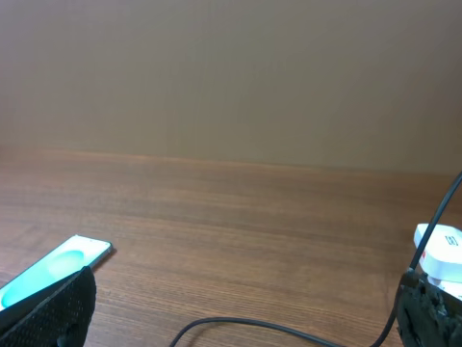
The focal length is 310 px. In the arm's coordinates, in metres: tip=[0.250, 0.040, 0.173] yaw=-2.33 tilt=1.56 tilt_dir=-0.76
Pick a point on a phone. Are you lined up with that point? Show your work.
Phone: pixel (81, 252)
Going straight down, the gripper lands: below the image
Gap right in the image ~ -0.208 m
Gap up in the image ~ 0.230 m
Image right, in the arm's axes = (cos(yaw), sin(yaw)) = (cos(-2.33), sin(-2.33)) = (-0.688, -0.725)
Image up, in the arm's axes = (-sin(yaw), cos(yaw)) = (0.725, -0.688)
Move = gap right * image right + gap up * image up = -0.208 * (-0.688, -0.725) + 0.230 * (0.725, -0.688) = (0.310, -0.007) m
Target = tip + move = (0.250, 0.040) + (0.310, -0.007) = (0.560, 0.033) m
Distance to move = sqrt(0.310**2 + (-0.007)**2) = 0.310 m
Lined up (within 0.02 m)? 0.310 >= 0.02, so no
